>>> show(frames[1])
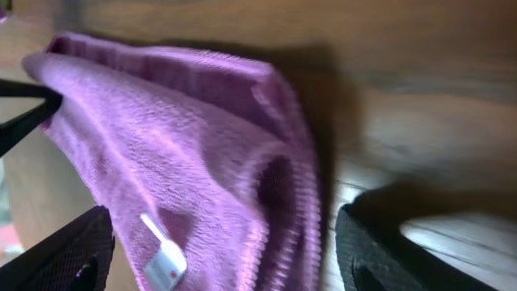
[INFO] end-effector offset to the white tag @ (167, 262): 0.9 in to the left, 1.9 in down, 1.1 in forward.
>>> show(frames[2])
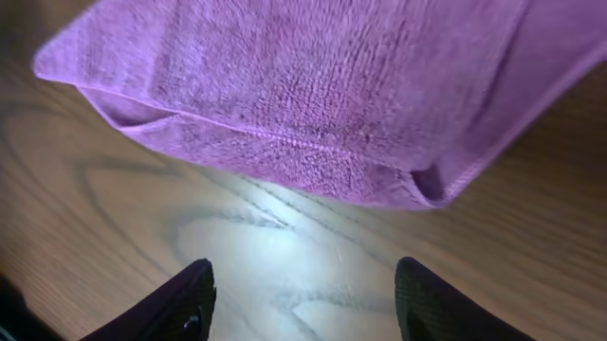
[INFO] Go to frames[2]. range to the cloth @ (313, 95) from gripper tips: 3.9 in.
